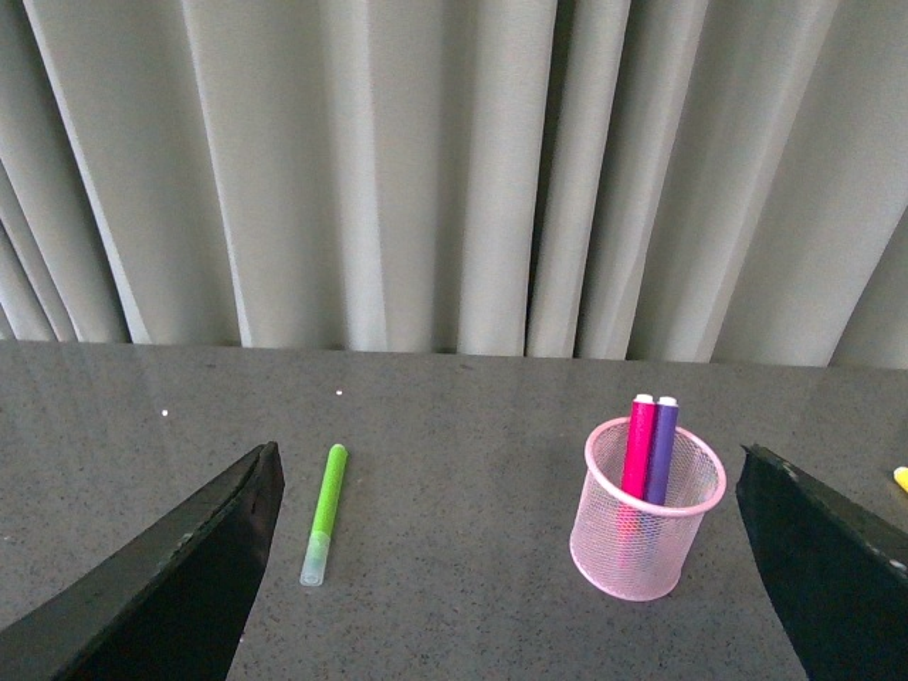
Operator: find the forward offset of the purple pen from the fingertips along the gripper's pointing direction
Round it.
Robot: 22 cm
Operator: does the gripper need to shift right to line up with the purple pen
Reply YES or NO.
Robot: YES
